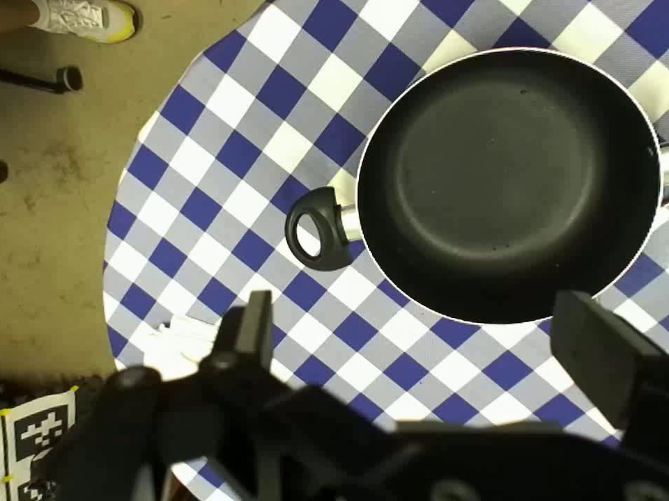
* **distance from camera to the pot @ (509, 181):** 21 inches
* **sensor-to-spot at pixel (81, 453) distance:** 3 inches
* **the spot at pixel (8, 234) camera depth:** 68 inches
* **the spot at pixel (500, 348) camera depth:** 24 inches
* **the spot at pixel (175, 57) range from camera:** 55 inches
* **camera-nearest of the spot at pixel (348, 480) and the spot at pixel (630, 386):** the spot at pixel (348, 480)
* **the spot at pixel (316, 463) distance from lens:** 3 inches
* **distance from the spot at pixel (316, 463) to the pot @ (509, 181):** 20 inches
